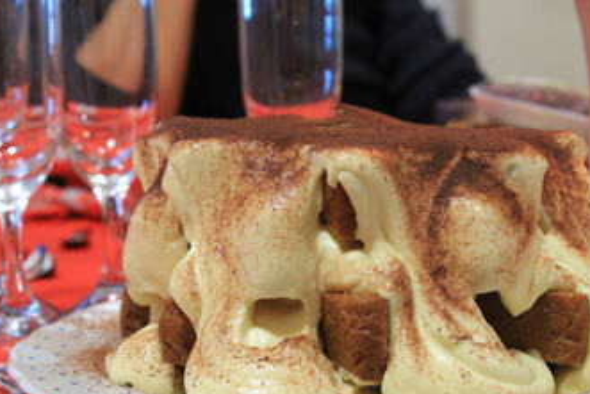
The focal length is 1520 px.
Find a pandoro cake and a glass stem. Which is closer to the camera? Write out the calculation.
Pandoro cake: at (369, 271), depth ≈ 62.0 cm
Glass stem: at (15, 257), depth ≈ 87.4 cm
Compare the depths: 62.0 < 87.4
Answer: pandoro cake
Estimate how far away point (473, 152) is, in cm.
64.7
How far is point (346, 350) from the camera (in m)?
0.624
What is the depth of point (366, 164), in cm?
62.0
